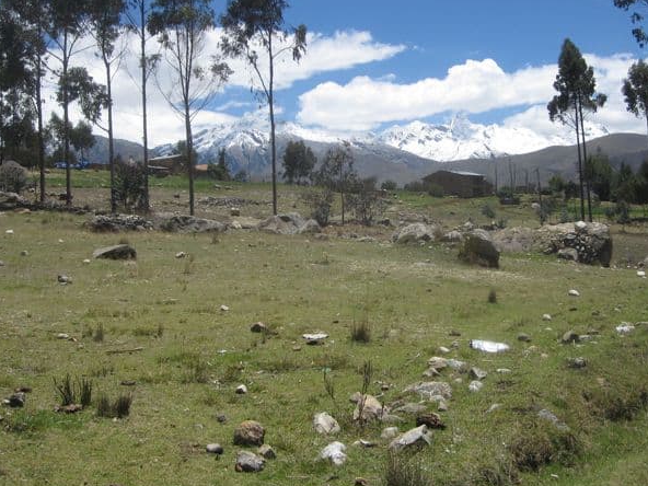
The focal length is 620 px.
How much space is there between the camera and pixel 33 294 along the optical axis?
13.6 m

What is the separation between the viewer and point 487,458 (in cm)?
643

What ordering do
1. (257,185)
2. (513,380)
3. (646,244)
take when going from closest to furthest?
1. (513,380)
2. (646,244)
3. (257,185)

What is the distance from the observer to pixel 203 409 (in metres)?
7.46

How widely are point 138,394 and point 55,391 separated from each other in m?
0.98

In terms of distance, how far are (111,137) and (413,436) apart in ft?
113

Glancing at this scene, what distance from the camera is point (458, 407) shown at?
7585 mm

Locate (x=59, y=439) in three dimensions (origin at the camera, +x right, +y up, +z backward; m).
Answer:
(-2.65, -1.97, -6.49)

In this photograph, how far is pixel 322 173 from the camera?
44632mm

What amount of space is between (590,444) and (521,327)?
4.85 m

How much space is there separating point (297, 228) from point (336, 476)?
26.4 metres

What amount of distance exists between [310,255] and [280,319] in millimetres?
10575

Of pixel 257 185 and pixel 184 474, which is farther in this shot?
pixel 257 185

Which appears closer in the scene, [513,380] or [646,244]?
[513,380]

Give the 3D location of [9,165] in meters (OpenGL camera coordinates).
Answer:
(-20.11, 4.96, -41.25)

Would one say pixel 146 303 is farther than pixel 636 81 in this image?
No

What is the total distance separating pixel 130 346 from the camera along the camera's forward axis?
33.0 feet

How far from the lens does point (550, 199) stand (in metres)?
70.9

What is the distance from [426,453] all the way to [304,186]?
191 feet

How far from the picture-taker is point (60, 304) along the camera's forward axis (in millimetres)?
12829

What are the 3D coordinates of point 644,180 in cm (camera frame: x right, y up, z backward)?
(3762, 738, -7080)

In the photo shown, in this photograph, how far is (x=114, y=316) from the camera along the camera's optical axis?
11994 millimetres

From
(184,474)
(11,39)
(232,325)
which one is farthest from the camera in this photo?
(11,39)
